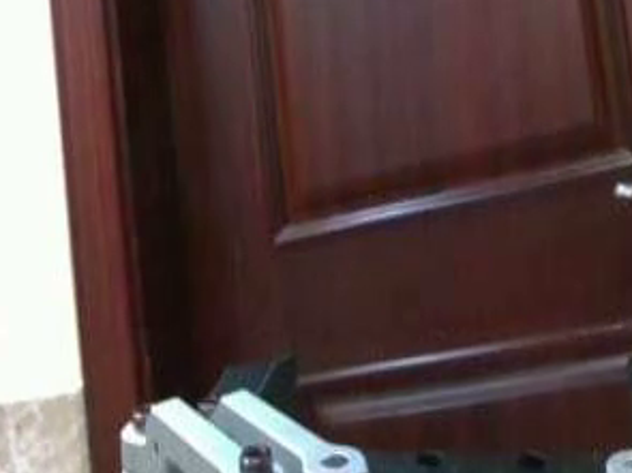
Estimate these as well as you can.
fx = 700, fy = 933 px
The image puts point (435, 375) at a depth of 80.6 cm.
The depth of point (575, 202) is 73.9 cm.
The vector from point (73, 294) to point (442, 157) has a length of 44.2 cm.
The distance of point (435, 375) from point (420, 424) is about 4.6 cm.
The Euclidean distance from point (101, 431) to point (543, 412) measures 48.6 cm.
